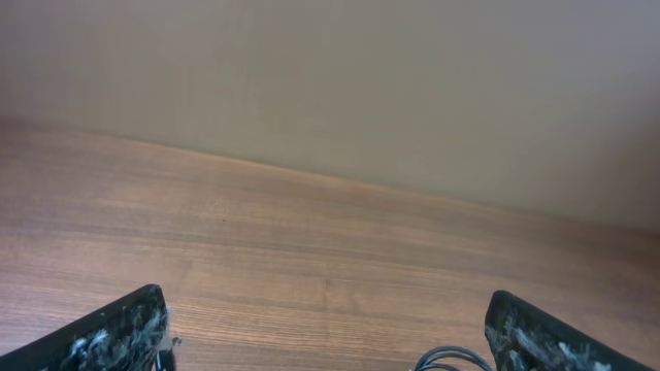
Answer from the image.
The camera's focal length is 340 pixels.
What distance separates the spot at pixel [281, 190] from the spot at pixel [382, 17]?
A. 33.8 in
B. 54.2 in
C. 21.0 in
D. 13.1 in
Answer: D
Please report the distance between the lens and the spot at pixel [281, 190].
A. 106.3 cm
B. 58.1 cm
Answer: B
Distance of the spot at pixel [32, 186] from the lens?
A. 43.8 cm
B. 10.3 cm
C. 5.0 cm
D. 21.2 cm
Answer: A
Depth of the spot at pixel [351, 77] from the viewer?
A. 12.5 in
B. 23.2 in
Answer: B
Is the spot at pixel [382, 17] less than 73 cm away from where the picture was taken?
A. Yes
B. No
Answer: A
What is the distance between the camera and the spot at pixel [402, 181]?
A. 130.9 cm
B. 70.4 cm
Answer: B
